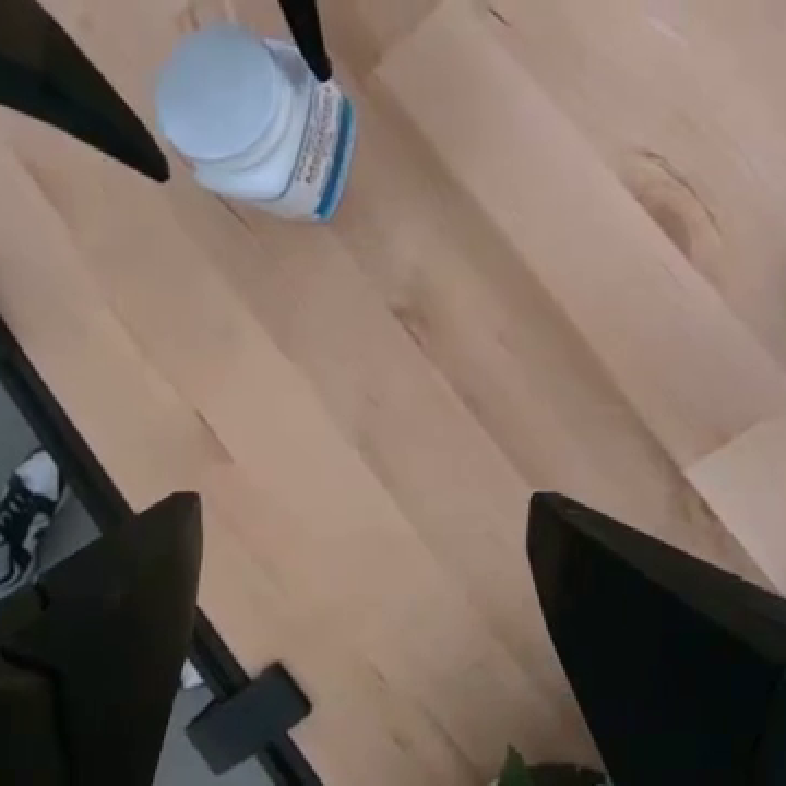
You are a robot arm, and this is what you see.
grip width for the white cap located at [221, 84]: 4 cm.
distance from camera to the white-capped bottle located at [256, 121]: 21 cm.
